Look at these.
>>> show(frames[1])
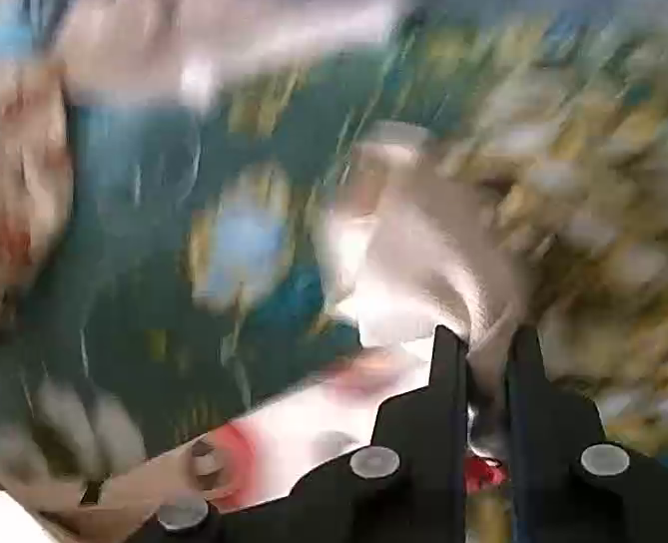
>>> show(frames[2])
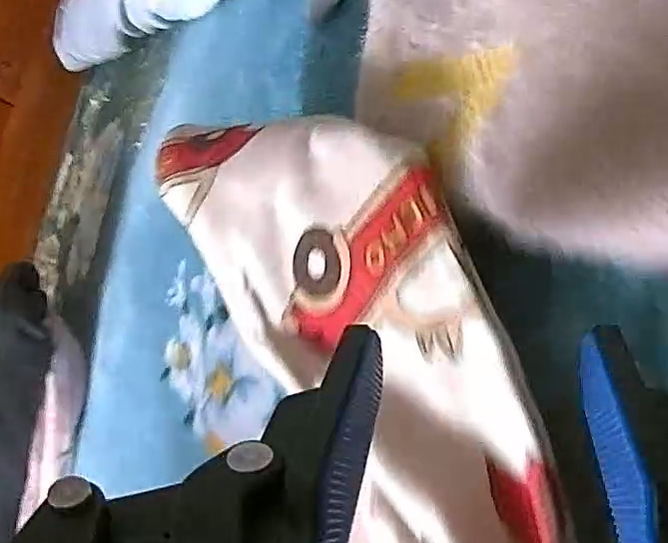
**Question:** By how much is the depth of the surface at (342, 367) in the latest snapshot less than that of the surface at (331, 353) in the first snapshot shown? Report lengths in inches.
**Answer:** 6.5 in.

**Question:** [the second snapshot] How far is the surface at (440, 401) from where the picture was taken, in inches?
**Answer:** 5.4 in.

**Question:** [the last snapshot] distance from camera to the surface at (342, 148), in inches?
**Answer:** 6.7 in.

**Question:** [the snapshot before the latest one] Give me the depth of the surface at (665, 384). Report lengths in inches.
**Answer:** 8.4 in.

